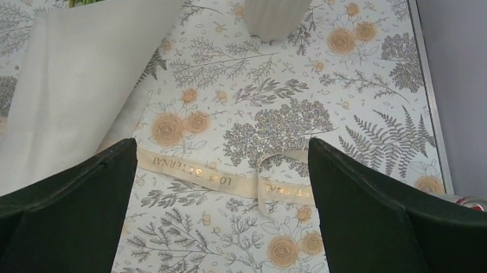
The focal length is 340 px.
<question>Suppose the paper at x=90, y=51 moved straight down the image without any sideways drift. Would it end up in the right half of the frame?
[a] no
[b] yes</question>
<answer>[a]</answer>
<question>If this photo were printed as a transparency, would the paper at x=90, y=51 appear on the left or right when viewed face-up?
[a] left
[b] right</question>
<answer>[a]</answer>
